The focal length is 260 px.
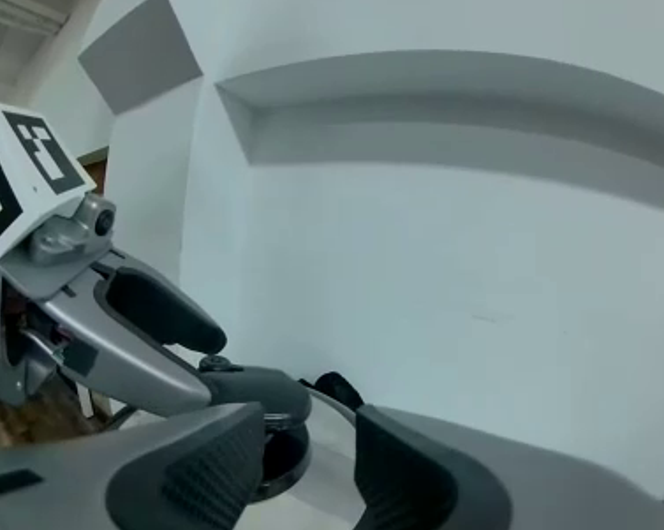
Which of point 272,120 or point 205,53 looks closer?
point 205,53

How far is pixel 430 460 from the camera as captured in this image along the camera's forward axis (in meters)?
0.063

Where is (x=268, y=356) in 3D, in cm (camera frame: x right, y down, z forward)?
(-15.9, 23.1, 63.4)

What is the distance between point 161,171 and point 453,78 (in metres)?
0.615

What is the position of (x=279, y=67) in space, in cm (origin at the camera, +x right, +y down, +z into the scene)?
(-9.5, -37.5, 43.6)

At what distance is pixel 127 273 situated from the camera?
0.504 ft

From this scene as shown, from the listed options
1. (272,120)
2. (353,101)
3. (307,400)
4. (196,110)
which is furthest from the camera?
(272,120)

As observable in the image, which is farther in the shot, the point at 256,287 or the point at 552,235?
the point at 256,287

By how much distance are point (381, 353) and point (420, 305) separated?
0.131m

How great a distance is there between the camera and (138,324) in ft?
0.556

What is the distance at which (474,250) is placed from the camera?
484 mm

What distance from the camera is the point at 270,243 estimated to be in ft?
2.063

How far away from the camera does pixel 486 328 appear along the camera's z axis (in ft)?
1.566

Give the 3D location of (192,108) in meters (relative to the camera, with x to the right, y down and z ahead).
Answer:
(-0.284, -0.329, 0.468)

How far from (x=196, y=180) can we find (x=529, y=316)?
2.352ft

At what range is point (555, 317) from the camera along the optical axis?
43.1 centimetres

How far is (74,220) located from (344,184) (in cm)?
50.6

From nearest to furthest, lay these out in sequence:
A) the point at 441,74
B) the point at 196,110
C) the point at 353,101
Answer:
1. the point at 441,74
2. the point at 196,110
3. the point at 353,101

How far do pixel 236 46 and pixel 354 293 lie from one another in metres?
0.591

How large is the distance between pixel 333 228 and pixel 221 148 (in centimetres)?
31.2

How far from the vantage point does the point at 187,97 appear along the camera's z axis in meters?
0.474

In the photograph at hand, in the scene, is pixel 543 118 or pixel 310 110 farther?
pixel 310 110

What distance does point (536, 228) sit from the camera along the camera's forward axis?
44.4 centimetres
